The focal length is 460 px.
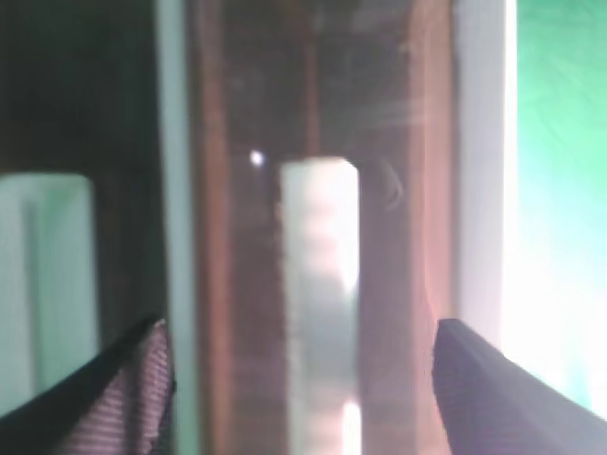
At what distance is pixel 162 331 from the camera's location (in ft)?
0.357

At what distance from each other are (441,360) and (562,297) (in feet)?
0.963

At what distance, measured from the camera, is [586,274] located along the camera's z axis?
351mm

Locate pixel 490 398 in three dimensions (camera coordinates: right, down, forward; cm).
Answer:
(3.5, 3.5, 8.8)

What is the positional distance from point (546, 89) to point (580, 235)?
0.111m

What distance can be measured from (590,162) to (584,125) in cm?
2.7

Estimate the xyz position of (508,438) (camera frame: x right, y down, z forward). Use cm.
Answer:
(3.5, 4.0, 8.1)

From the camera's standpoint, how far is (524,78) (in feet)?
1.130

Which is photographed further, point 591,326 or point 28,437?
point 591,326

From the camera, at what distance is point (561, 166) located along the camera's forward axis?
1.140 feet

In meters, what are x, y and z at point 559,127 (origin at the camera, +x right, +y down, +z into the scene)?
(0.187, -0.061, 0.345)

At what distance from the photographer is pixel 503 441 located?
0.273 feet

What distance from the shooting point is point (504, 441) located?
0.083m

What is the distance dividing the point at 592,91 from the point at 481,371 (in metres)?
0.323

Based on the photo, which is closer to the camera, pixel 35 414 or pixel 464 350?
pixel 35 414

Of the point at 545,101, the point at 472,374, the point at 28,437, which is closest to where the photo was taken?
the point at 28,437

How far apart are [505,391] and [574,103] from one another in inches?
12.73

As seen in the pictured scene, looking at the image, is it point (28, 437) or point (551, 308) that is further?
point (551, 308)

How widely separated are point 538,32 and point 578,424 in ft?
1.109

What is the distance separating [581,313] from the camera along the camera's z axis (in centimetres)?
35.4

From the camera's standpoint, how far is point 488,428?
8.9cm

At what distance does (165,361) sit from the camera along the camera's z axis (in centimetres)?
11.2

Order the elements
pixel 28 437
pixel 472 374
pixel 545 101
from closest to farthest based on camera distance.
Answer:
pixel 28 437 < pixel 472 374 < pixel 545 101
